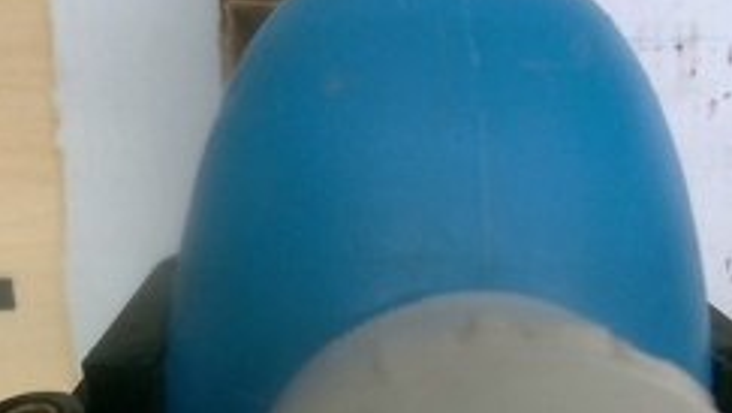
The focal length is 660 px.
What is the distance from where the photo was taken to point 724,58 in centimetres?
40.6

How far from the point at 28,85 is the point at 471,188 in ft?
1.328

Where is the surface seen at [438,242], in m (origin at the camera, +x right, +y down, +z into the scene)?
(0.008, 0.004, 0.076)

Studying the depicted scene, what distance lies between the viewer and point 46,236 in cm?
41.7

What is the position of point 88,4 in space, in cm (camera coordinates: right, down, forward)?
(-16.6, -12.1, 39.3)

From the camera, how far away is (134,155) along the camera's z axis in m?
0.401

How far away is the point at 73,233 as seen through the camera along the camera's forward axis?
40.8 centimetres

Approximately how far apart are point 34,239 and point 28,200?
0.084ft

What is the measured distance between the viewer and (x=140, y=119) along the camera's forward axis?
39.9 centimetres

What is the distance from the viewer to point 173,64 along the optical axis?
1.301ft

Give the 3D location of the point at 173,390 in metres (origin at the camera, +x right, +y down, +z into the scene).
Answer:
(-0.026, 0.024, 0.084)

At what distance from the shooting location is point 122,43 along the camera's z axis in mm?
395

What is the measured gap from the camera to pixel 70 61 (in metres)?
0.395

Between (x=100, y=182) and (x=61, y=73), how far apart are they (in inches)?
2.72

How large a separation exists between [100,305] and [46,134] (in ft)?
0.376

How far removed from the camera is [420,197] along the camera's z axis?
7.8 cm

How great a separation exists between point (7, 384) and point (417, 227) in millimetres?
446

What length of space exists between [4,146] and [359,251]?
1.339 feet
